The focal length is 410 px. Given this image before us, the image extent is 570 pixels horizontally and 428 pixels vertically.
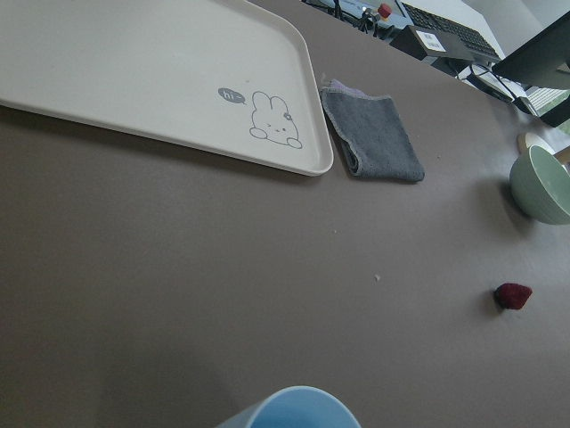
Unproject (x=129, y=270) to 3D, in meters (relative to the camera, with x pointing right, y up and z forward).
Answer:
(-0.100, -0.035, 0.266)

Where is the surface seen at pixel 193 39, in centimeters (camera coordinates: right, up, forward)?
(-8.9, 17.1, 40.2)

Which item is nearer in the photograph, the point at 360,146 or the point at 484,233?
the point at 360,146

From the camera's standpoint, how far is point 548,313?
533 mm

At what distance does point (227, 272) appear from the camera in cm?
30.4

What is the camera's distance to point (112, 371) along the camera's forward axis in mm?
234

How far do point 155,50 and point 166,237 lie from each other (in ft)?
0.597

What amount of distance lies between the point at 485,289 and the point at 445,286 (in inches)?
2.93

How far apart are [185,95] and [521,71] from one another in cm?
75.5

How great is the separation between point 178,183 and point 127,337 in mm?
121

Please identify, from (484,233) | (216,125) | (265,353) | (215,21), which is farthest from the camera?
(484,233)

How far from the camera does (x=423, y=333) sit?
1.273ft

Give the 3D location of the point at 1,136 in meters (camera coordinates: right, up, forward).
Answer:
(-0.179, 0.050, 0.260)

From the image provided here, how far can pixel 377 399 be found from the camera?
0.324 m

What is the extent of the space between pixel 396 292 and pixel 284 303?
131 millimetres

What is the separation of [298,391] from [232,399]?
3.26 inches

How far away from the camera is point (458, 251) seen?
48.5 cm

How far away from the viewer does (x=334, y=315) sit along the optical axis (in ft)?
1.115

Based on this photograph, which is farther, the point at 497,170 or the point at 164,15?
the point at 497,170

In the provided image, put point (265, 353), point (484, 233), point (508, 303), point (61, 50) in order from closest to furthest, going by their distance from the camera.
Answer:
point (265, 353) < point (61, 50) < point (508, 303) < point (484, 233)

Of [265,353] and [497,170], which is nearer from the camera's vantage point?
[265,353]

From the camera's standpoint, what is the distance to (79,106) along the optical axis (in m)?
0.299

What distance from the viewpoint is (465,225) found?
523mm
